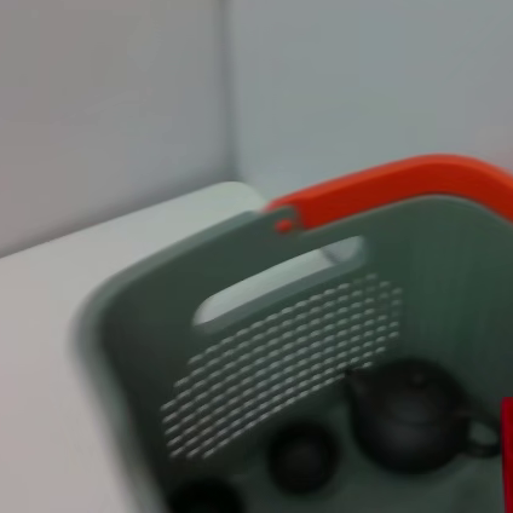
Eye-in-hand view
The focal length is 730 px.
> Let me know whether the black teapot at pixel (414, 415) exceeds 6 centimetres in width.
yes
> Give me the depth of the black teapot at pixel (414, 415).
roughly 48.1 centimetres
